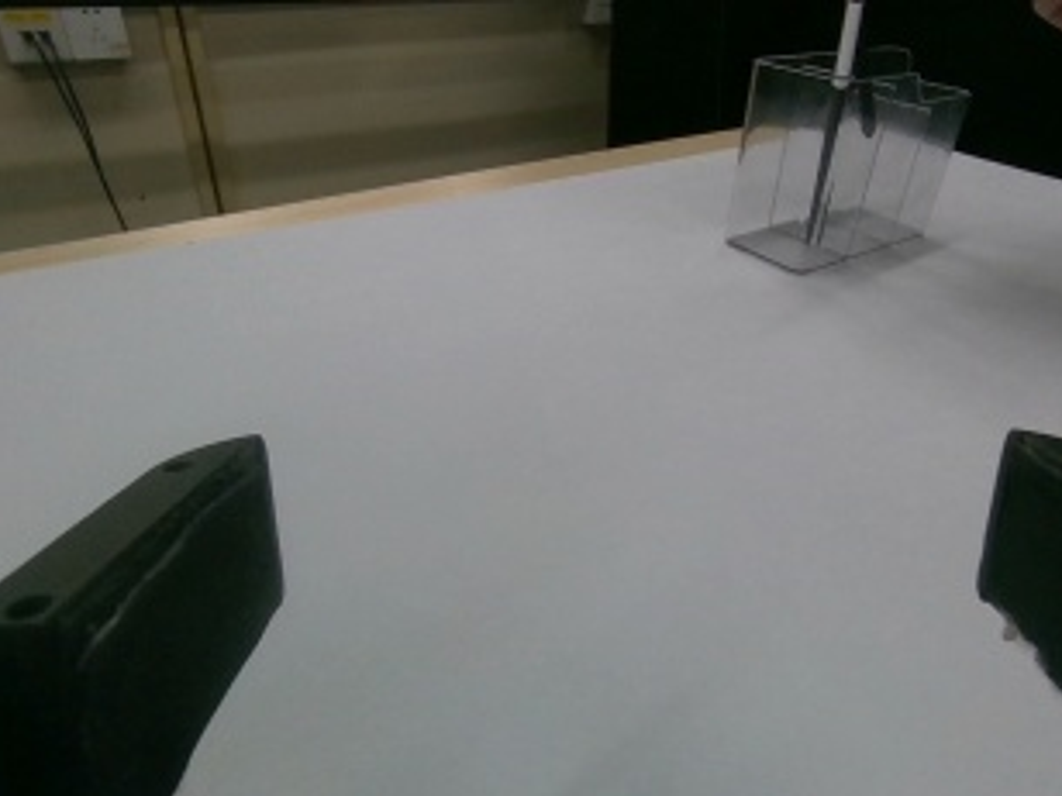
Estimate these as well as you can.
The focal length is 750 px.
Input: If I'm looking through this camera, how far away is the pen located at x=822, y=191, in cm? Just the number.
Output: 38.5
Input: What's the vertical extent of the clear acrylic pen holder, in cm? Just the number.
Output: 9.9
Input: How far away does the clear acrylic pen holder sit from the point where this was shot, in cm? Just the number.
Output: 37.9
